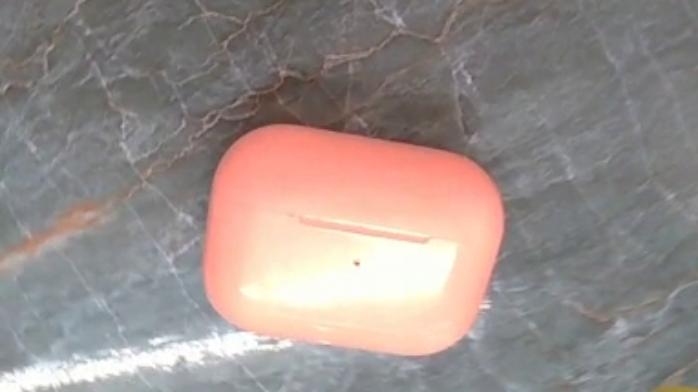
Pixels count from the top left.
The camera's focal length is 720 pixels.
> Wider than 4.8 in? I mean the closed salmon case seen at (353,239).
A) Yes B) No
B) No
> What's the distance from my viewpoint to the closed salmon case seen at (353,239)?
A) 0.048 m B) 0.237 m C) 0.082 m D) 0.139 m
D) 0.139 m
